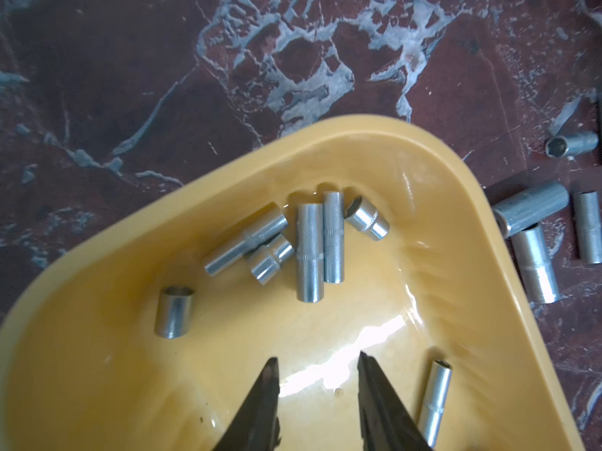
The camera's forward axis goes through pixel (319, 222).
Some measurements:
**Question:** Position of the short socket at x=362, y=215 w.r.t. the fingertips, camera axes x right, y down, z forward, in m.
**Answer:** [0.022, -0.055, 0.039]

